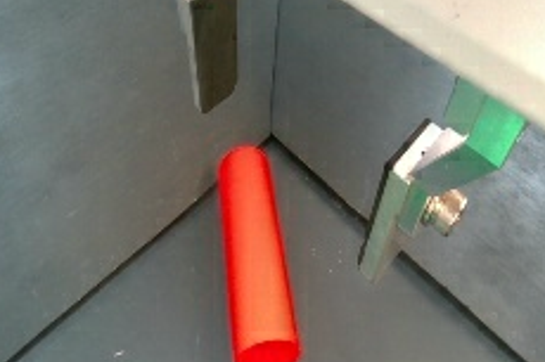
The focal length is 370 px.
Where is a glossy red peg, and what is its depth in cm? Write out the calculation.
Pixel: (259, 268)
Edges: (225, 265), (284, 257)
Size in pixels = √((284 - 225)² + (265 - 257)²) = 60 px
True size ≈ 4.7 cm
Distance from the camera = focal length · true size / size in pixels = 370 · 4.7 / 60 = 29.0 cm
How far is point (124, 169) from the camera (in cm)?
33.2
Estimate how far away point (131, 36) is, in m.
0.330
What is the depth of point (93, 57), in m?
0.315
